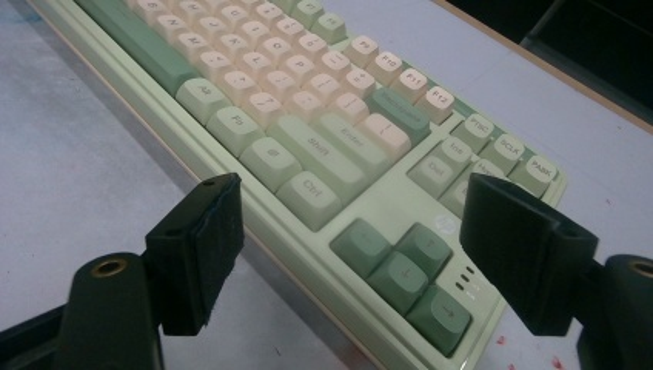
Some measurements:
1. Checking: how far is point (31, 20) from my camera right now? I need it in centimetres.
around 19.4 centimetres
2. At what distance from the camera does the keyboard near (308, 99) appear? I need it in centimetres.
around 16.8 centimetres
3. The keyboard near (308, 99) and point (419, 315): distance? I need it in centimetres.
around 11.0 centimetres
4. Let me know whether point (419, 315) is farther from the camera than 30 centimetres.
no
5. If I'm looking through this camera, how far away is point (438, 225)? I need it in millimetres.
around 148 millimetres
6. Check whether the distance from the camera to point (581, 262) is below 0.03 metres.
no
